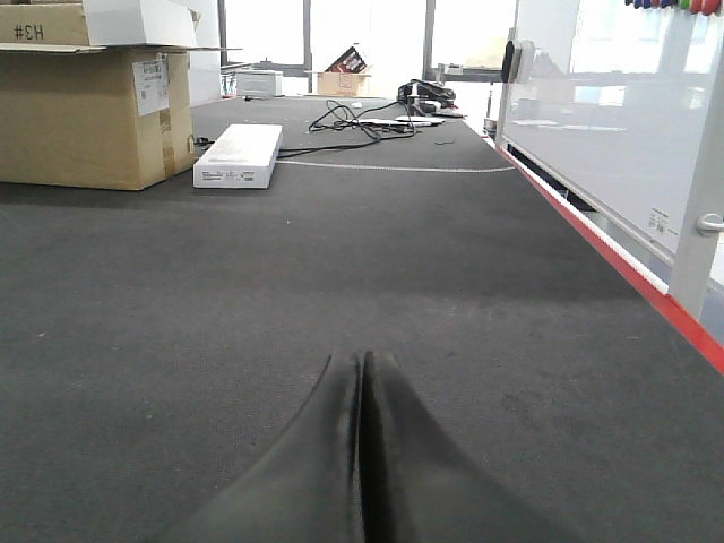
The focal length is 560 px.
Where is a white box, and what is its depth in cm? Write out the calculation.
Position in the image: (240, 161)
Edge pixels: (203, 155), (276, 156)
Apparent span = sqrt((276 - 203)**2 + (156 - 155)**2) = 73 px
Real span ~ 14.5 cm
Depth = focal length * real span / apparent span = 560 * 14.5 / 73 = 111.2 cm
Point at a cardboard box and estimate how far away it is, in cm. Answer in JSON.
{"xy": [76, 130], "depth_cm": 98.6}
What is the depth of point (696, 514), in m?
0.34
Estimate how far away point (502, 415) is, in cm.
42.2
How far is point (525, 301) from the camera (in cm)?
61.7
